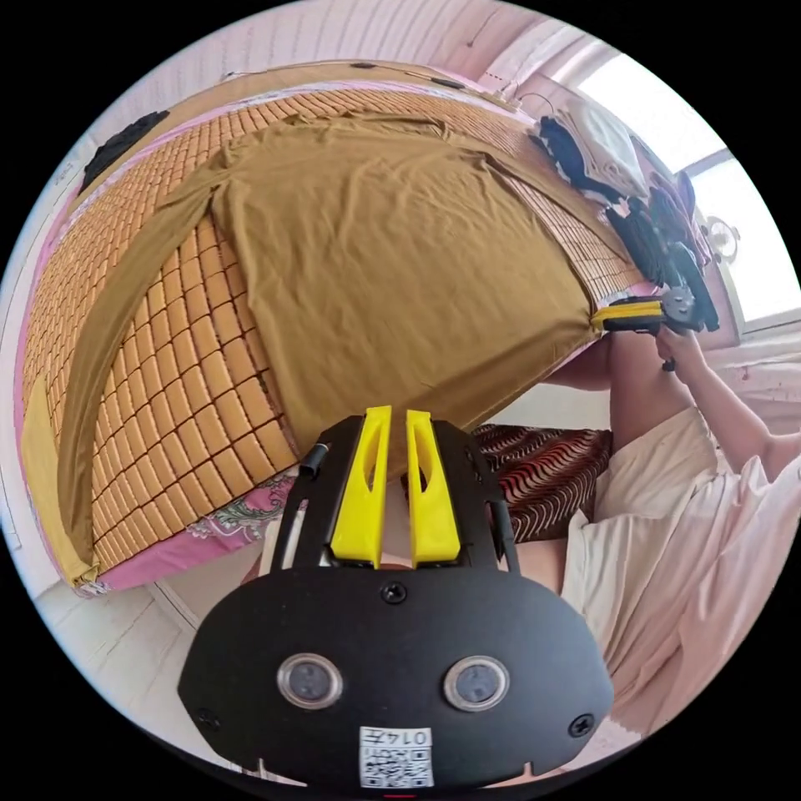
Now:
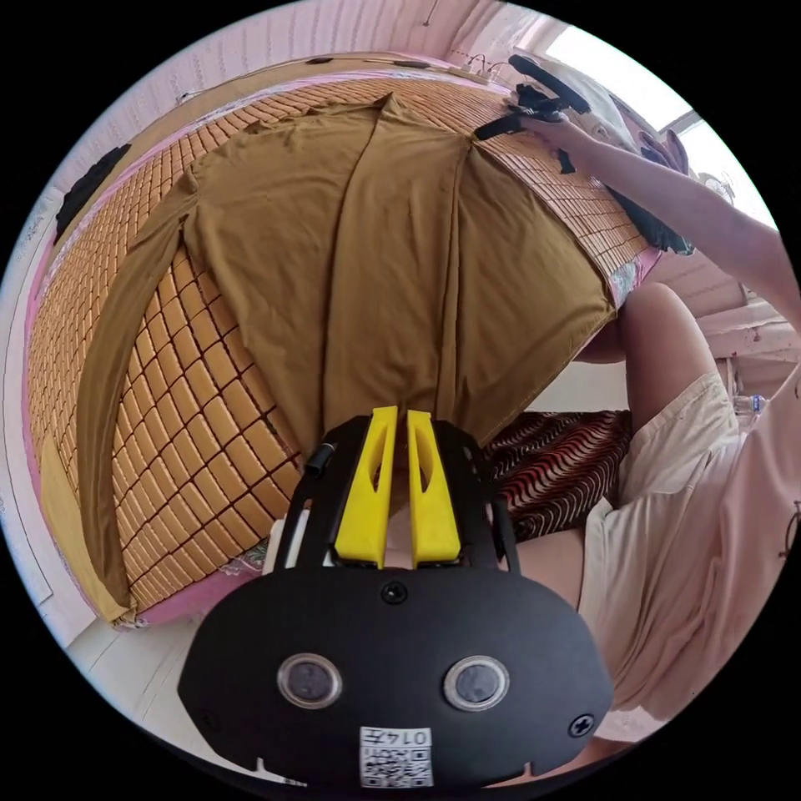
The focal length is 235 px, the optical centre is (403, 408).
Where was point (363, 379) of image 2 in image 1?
[355, 353]
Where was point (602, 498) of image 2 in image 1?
[578, 509]
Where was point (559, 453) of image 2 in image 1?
[538, 463]
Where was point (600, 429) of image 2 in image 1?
[580, 444]
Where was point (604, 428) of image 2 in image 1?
[584, 444]
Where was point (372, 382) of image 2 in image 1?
[363, 357]
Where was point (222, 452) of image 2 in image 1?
[211, 405]
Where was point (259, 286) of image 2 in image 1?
[274, 260]
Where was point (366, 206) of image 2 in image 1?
[380, 206]
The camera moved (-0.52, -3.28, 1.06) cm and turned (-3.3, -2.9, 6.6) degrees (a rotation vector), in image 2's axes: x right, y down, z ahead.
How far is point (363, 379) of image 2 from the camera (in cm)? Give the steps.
Same point in image 1: (355, 353)
Lens distortion: small
Corrected for the turn = (355, 353) rotated by (3.3, 2.9, -6.6) degrees = (360, 344)
Disparity in y = 344 - 379 = -35 px
Pixels from centre = 344 - 408 = -64 px
Depth = (focal length × move down - pixels from centre × move ahead) / disparity = (235 × (-3.28) - (-64) × 1.06) / (-35) = (-770.8 - (-67.84)) / (-35) = -702.96 / (-35) = 20.1 cm
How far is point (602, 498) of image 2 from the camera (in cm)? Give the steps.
Same point in image 1: (578, 509)
Lens distortion: too large to triangulate
Estimated depth ≈ 26.6 cm
